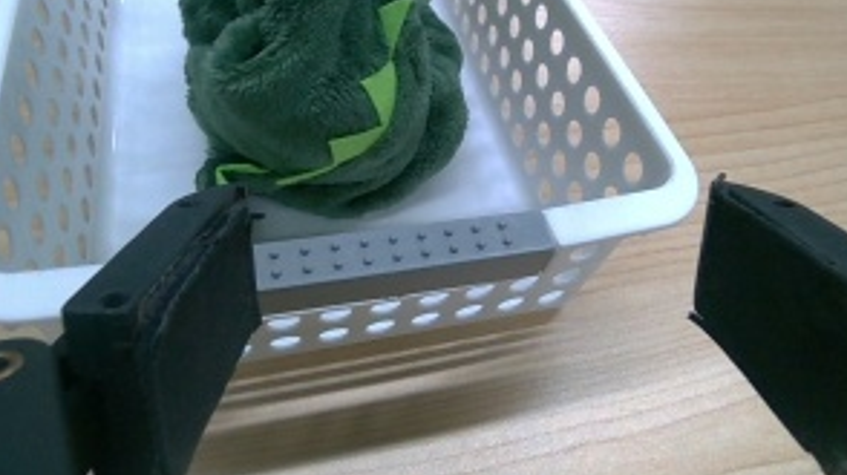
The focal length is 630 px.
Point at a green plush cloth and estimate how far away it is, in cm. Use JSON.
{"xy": [324, 59], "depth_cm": 16.1}
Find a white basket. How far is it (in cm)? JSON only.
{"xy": [571, 174], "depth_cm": 21.0}
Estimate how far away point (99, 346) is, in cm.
6.4
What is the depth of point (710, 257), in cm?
9.5
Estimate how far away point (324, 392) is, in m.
0.190
